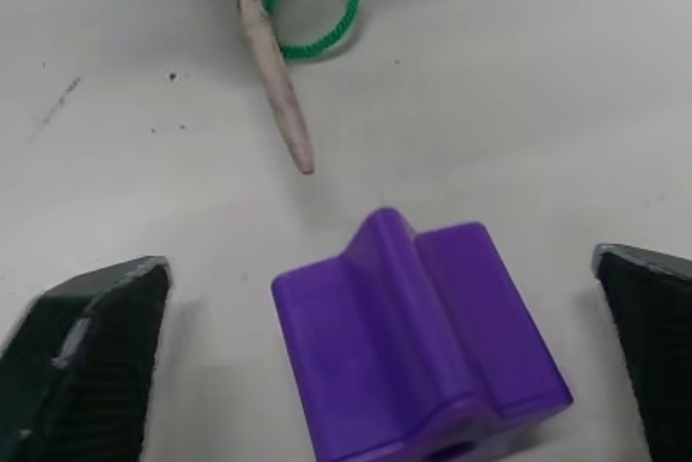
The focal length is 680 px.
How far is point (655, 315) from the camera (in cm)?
8.6
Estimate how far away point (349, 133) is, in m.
0.131
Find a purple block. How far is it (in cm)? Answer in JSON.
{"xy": [419, 358], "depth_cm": 7.7}
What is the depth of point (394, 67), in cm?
14.0
